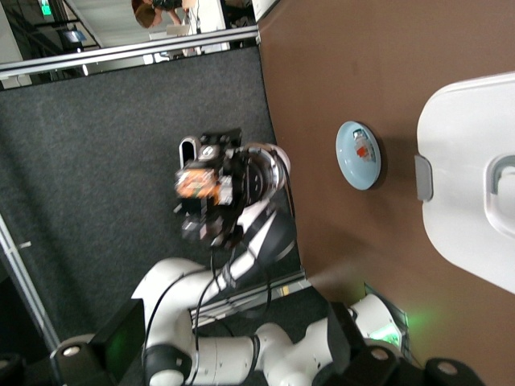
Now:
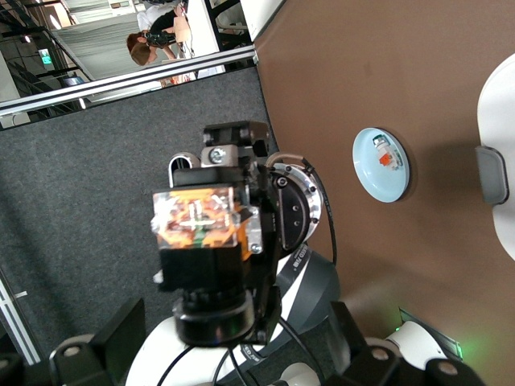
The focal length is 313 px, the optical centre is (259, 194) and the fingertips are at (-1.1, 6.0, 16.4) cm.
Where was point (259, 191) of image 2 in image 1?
[231, 169]
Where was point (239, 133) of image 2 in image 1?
[220, 138]
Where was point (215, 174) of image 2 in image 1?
[205, 163]
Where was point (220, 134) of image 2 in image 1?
[210, 138]
